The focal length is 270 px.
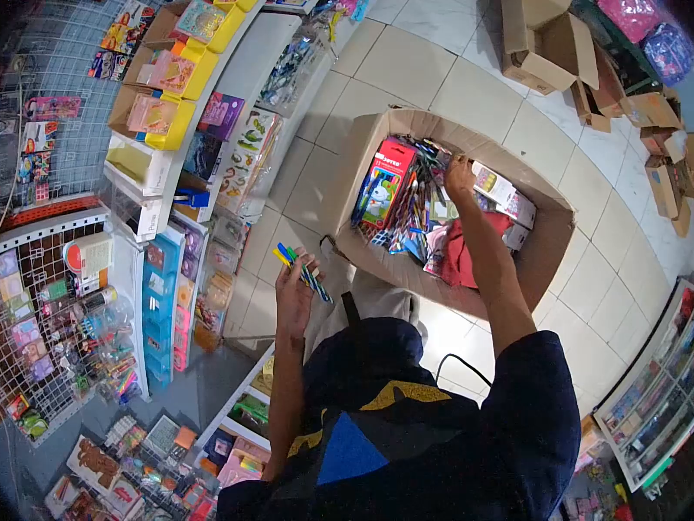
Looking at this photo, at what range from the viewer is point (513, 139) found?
1.044 m

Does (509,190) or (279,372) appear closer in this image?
(279,372)

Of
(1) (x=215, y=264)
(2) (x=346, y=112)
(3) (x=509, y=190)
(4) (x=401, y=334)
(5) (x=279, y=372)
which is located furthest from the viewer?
(1) (x=215, y=264)

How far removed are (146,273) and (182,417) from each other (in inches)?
29.72

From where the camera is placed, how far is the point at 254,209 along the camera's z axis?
1.252m

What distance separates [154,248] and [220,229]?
0.458 meters

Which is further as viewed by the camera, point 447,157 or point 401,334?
point 447,157

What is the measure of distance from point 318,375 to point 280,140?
1012mm

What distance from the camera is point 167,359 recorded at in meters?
1.009

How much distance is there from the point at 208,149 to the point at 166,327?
750 millimetres

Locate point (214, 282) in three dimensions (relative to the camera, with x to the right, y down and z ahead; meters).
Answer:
(-0.741, 0.122, 1.361)

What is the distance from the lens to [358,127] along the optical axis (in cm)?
55.3

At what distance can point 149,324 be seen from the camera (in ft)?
2.969

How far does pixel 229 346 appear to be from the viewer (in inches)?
62.30

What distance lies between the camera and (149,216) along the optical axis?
2.124ft

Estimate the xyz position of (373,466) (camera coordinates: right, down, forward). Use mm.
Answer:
(25, 189, 191)

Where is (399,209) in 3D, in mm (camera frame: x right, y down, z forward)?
(135, -131, 669)

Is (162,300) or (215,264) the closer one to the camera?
(162,300)

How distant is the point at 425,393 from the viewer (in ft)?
0.911

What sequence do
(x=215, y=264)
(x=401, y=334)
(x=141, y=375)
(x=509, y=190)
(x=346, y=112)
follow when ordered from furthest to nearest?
(x=215, y=264) > (x=346, y=112) > (x=141, y=375) > (x=509, y=190) > (x=401, y=334)

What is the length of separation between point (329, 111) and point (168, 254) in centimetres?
96.9

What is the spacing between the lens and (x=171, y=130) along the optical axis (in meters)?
0.538

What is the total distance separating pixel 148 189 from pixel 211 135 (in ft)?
1.126
